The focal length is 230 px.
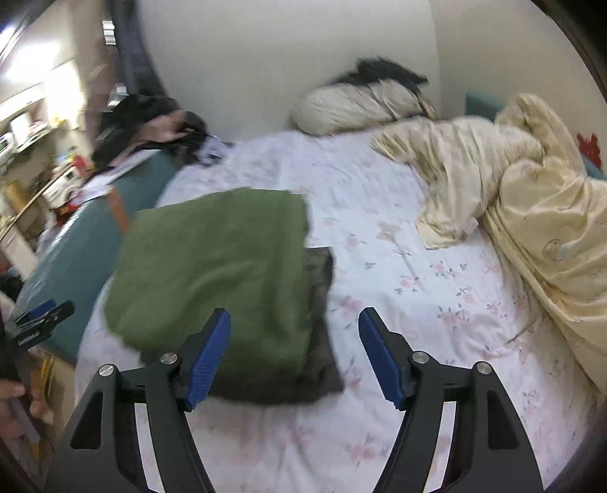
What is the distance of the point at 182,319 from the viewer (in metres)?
0.201

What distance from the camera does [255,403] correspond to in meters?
0.275

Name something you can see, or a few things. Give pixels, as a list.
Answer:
- cream comforter (531, 197)

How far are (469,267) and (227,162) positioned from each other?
901 millimetres

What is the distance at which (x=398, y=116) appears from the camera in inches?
33.01

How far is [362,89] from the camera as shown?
847 mm

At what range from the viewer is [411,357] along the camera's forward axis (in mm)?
71

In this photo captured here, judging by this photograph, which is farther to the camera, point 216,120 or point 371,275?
point 216,120

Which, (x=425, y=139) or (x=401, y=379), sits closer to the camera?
(x=401, y=379)

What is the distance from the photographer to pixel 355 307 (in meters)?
0.338

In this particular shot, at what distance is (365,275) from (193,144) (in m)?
0.919

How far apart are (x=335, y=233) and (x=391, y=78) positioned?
89.7 centimetres

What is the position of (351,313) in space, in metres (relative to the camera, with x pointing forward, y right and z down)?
(0.333, 0.084, 0.091)

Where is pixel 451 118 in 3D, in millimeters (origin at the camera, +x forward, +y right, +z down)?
(891, 843, -717)

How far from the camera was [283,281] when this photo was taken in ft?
0.652

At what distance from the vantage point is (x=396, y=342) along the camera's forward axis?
0.268 ft

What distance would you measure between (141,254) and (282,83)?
107.6cm

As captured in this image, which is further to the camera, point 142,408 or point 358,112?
point 358,112
